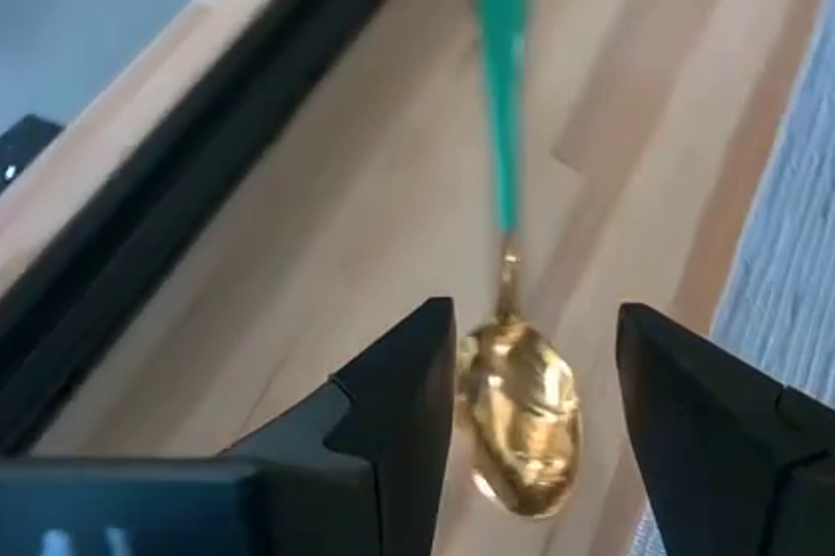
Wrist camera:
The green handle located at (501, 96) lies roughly 10.6 cm from the fingertips.
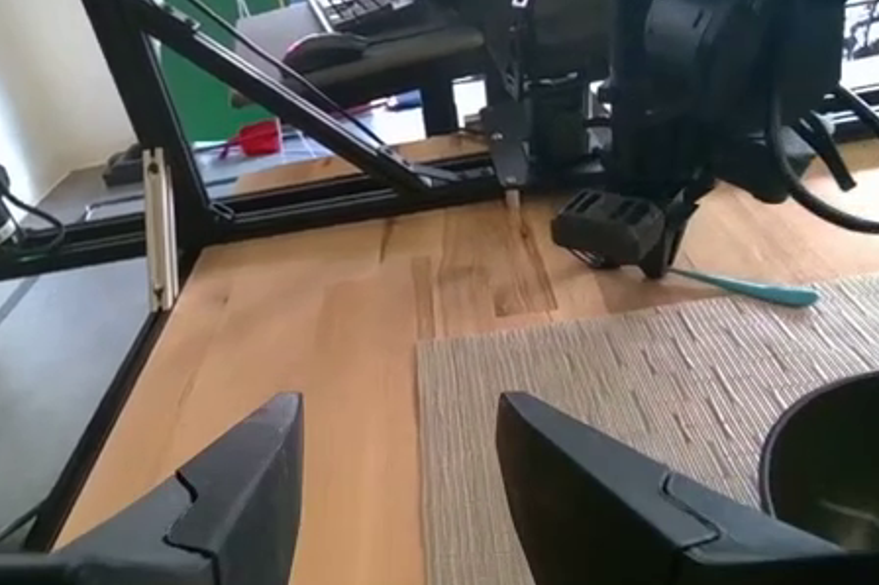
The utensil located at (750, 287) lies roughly 39.7 cm from the fingertips.
